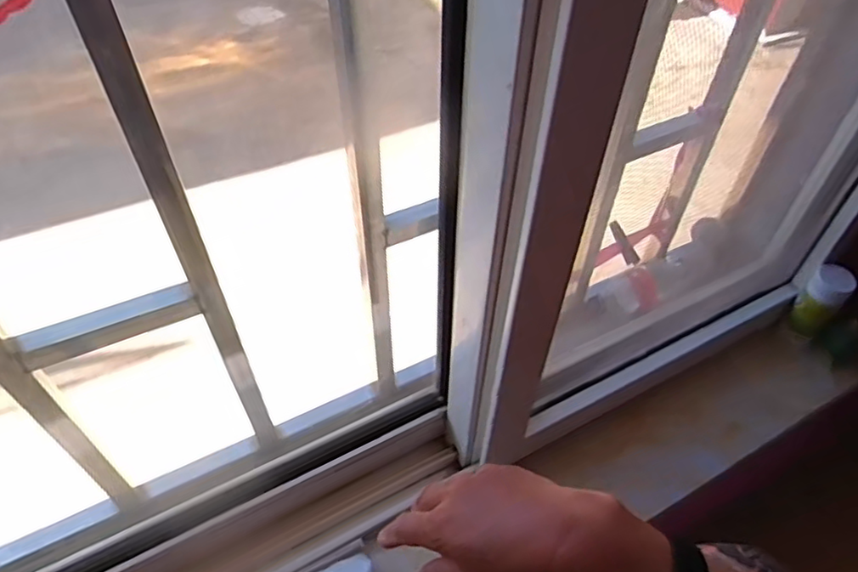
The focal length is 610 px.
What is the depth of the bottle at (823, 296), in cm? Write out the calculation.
Edge pixels: (846, 268), (794, 330)
True size ≈ 11.3 cm
Apparent size = √((846 - 794)² + (330 - 268)²) = 81 px
Depth = focal length × true size / apparent size = 610 × 11.3 / 81 = 85.1 cm
